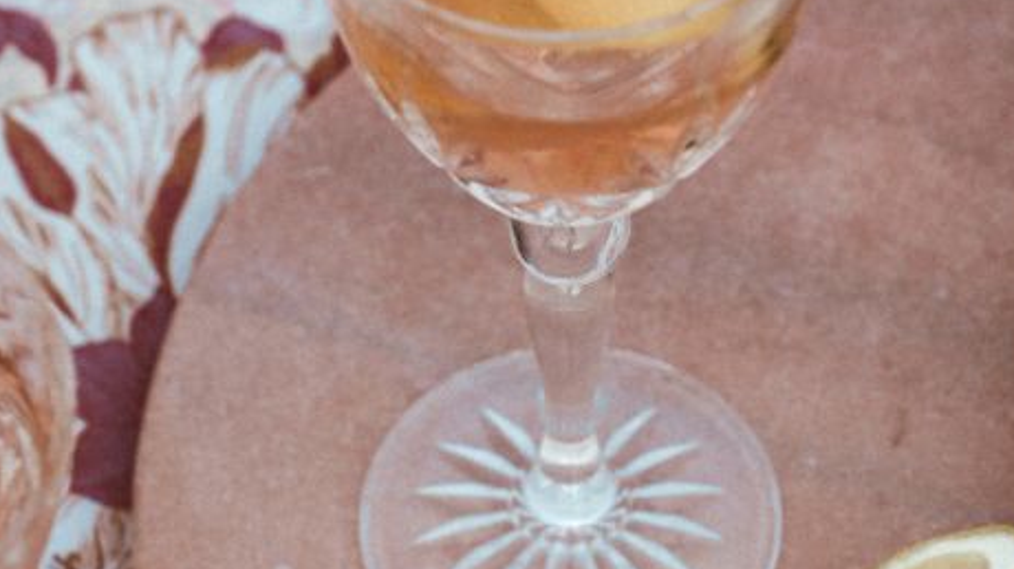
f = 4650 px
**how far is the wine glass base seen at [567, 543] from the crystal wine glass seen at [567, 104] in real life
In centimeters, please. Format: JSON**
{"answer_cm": 11.3}

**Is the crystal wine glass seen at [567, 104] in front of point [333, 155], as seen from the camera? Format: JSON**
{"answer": true}

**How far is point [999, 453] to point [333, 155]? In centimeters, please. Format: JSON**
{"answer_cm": 12.3}

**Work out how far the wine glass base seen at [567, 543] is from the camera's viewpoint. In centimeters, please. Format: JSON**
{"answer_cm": 73.1}

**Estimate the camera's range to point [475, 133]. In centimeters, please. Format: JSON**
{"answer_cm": 65.7}

